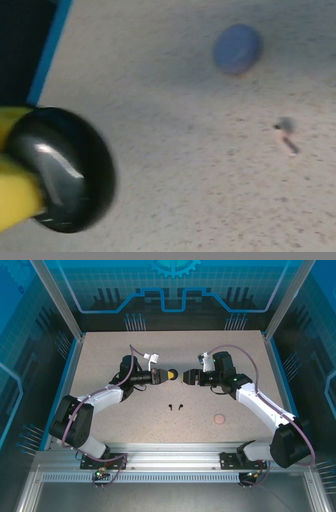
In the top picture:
<question>How wide do my fingers need to spread to hold the lavender case at (236, 48)?</question>
<answer>5.0 centimeters</answer>
<question>What's the depth of the lavender case at (236, 48) in this frame?</question>
<answer>34.4 centimeters</answer>
